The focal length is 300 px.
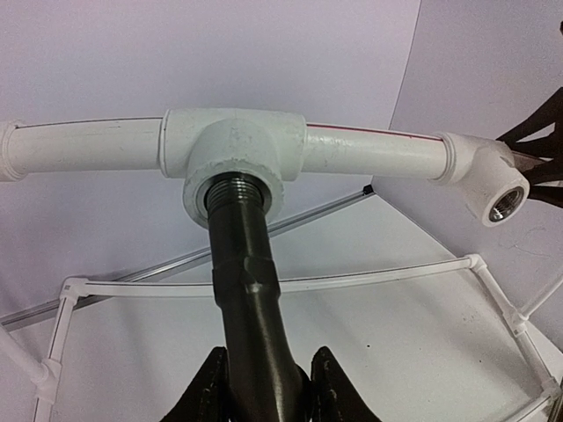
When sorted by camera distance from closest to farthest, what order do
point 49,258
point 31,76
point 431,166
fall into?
point 431,166, point 31,76, point 49,258

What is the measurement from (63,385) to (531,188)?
60.0 cm

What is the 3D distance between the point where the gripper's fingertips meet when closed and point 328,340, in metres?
0.413

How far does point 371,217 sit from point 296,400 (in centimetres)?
72.6

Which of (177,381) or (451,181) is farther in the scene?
(177,381)

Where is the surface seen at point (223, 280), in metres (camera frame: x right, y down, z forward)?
(-0.015, 0.021, 0.083)

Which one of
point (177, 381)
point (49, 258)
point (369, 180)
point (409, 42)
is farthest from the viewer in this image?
point (369, 180)

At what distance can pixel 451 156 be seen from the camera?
145 mm

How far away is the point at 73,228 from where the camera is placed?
41.5 centimetres

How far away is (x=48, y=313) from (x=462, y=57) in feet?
3.269

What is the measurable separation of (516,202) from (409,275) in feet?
1.608

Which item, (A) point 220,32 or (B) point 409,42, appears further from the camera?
(B) point 409,42

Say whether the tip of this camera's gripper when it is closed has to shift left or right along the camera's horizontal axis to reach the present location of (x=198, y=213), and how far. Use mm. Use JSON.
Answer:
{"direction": "left", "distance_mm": 28}

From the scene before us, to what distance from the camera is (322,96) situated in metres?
0.570

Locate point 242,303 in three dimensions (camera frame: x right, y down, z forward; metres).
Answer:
(-0.008, 0.026, 0.077)

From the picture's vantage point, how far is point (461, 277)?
59.5cm

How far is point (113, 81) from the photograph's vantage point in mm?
338

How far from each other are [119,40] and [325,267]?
537 mm

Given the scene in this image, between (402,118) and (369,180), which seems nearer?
(402,118)

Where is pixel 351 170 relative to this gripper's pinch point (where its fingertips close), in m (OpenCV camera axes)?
(0.037, -0.068, 0.047)

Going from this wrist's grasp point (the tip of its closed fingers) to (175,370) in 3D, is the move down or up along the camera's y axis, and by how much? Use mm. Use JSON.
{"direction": "down", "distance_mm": 195}

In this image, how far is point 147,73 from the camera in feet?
1.183

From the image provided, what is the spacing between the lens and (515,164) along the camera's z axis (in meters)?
0.157

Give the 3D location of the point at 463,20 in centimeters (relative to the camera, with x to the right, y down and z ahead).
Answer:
(42.3, -41.4, 48.9)

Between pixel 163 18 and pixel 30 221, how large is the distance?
361 mm

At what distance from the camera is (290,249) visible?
0.626 metres

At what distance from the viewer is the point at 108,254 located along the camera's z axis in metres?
0.487
